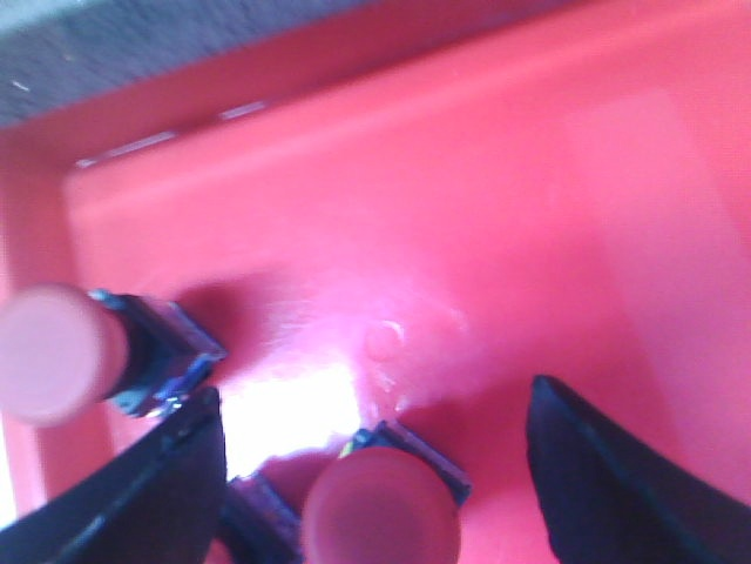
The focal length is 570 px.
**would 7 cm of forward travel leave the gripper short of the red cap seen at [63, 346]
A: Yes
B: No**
B

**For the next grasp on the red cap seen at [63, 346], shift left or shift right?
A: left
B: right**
A

